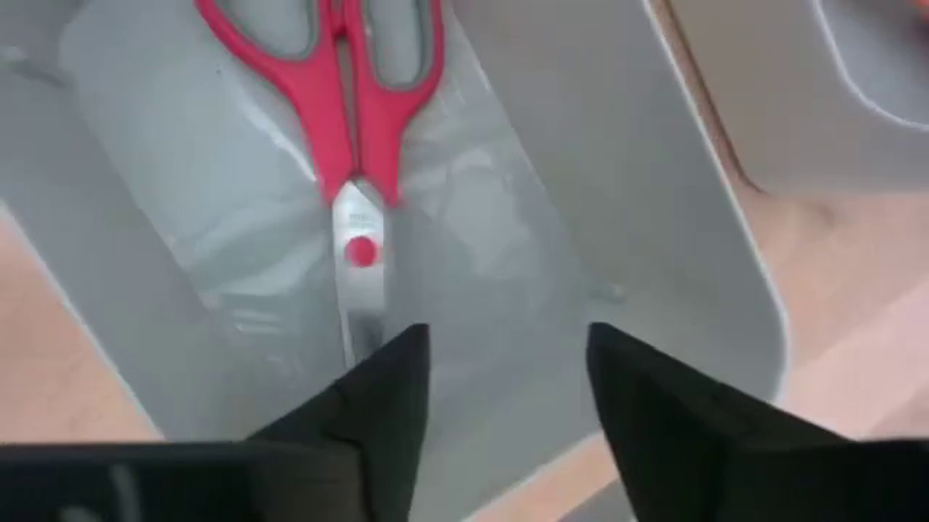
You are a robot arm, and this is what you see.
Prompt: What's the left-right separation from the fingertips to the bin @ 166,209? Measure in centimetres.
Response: left by 10.7 cm

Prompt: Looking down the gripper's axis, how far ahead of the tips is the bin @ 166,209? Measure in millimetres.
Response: 50 mm

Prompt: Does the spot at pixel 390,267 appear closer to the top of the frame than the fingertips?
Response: yes

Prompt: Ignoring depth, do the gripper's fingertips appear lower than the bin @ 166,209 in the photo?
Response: yes

